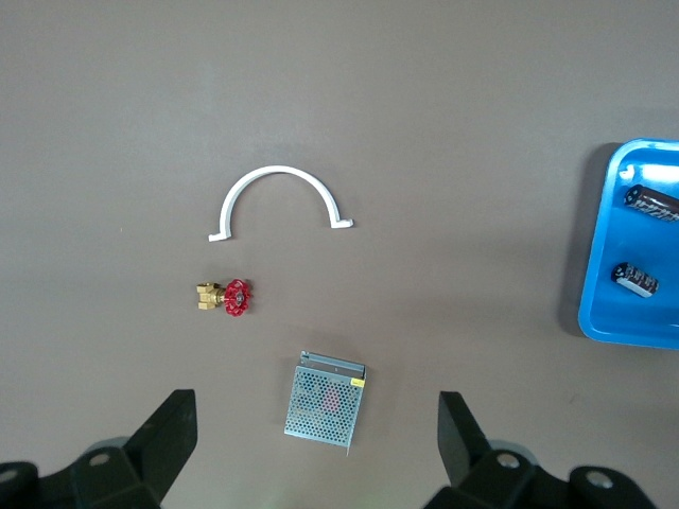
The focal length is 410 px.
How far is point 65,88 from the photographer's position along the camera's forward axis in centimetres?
57.2

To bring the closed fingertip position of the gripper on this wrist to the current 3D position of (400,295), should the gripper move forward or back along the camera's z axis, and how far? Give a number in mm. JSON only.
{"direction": "forward", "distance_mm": 421}

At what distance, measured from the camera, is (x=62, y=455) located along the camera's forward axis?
67.3 centimetres

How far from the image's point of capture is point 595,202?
543mm

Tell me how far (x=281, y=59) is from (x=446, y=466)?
1.765 feet

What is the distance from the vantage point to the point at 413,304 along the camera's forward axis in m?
0.586

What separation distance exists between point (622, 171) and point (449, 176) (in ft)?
0.729

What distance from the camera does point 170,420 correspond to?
129mm

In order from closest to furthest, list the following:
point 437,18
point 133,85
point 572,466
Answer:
point 437,18
point 133,85
point 572,466

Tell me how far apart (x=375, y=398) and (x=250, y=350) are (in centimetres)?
19.9

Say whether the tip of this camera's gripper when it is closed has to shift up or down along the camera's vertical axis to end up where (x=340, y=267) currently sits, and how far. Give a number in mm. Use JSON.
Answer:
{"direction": "up", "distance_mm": 50}

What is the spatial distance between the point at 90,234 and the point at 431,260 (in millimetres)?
500

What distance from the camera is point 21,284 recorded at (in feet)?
2.057

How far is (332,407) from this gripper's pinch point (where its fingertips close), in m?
0.448

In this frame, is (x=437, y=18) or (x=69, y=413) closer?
(x=437, y=18)

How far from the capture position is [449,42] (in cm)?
52.4

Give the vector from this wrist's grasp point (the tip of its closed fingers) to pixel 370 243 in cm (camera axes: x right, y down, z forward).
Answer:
(4.9, -8.4, 41.2)

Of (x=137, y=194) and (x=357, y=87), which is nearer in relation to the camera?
(x=357, y=87)

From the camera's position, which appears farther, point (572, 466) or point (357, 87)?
point (572, 466)

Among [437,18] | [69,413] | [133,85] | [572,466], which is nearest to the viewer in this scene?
[437,18]

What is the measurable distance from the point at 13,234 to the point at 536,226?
2.497ft

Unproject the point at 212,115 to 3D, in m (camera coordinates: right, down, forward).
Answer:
(-0.179, -0.198, 0.563)

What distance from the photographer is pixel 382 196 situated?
0.564 m

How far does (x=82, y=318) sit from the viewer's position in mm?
630

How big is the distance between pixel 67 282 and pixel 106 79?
0.306 metres

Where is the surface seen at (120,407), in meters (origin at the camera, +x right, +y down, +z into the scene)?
(-0.355, 0.237, 0.651)

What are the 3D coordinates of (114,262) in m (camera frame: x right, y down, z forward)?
(-0.342, 0.005, 0.611)
